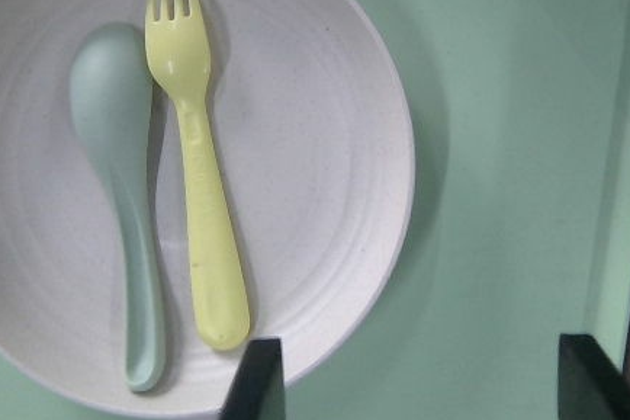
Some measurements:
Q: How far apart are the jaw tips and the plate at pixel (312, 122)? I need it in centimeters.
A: I estimate 12.4 centimeters.
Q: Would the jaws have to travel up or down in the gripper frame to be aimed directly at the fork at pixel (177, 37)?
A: The gripper should go up.
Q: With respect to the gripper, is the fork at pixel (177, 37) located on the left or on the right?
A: That's left.
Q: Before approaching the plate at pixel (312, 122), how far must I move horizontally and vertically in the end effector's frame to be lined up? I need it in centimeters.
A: Move 3.5 centimeters left and 4.8 centimeters up.
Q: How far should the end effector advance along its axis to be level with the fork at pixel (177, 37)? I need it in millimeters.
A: About 99 millimeters, forward only.
